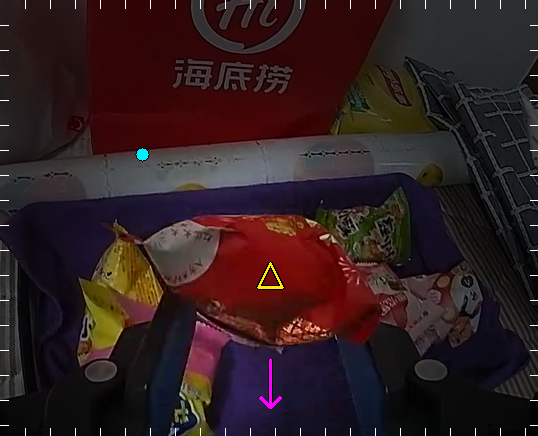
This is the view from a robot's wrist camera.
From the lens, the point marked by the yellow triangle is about 3.5 in away.
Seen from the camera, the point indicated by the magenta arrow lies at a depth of 10.2 in.
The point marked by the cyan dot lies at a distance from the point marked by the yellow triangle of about 9.8 in.
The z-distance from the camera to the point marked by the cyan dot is 12.3 in.
